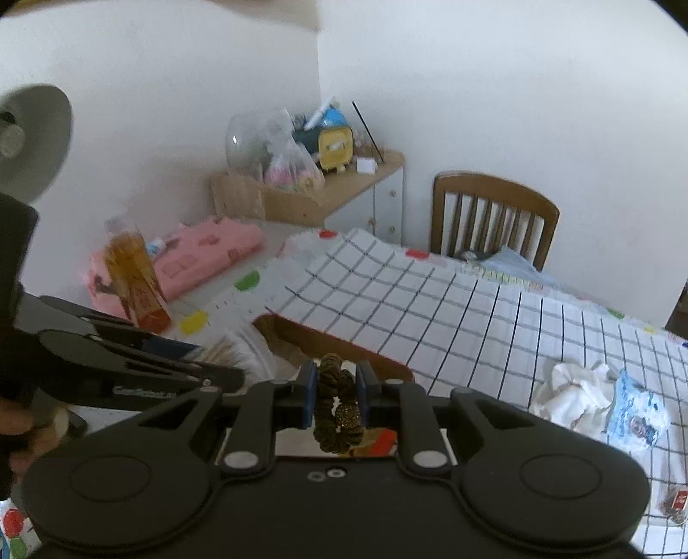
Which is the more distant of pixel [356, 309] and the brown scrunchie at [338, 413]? Pixel [356, 309]
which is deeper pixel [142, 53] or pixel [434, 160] Pixel [434, 160]
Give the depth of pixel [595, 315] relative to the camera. About 38.8 cm
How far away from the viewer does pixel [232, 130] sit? About 68.3 cm
